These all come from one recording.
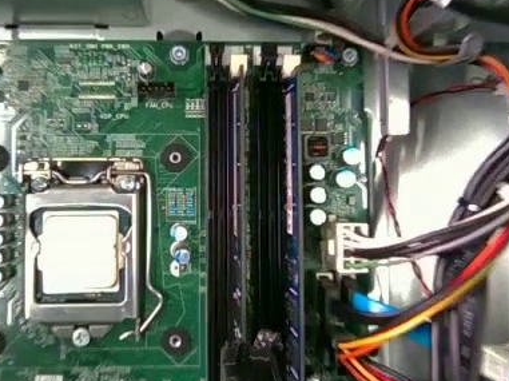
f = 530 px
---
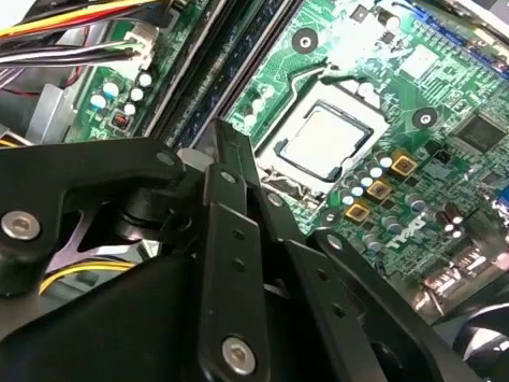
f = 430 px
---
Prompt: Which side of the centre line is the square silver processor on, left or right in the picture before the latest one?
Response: left

